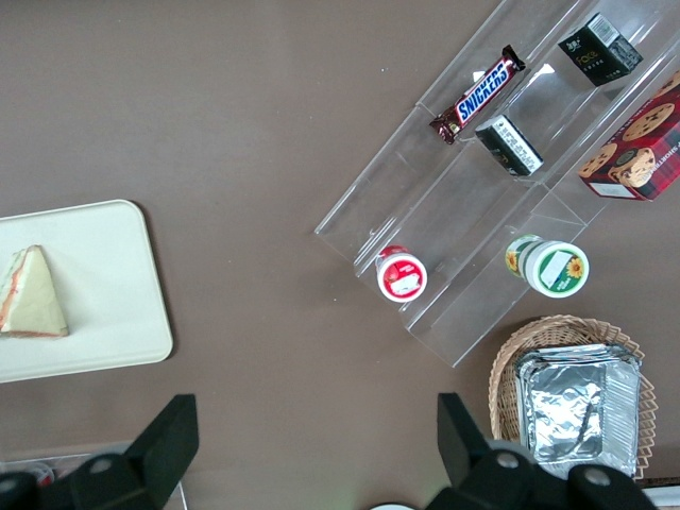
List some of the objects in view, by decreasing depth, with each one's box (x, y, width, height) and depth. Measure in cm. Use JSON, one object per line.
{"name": "white plastic tray", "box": [0, 200, 172, 182], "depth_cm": 63.2}
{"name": "wicker basket", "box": [490, 316, 168, 163], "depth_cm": 62.5}
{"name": "clear plastic organizer", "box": [316, 0, 364, 366], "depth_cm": 60.5}
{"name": "small black box", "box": [476, 115, 67, 61], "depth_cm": 42.7}
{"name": "white cup with red lid", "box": [376, 245, 51, 58], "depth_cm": 41.1}
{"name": "white green container", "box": [506, 235, 84, 64], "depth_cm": 38.9}

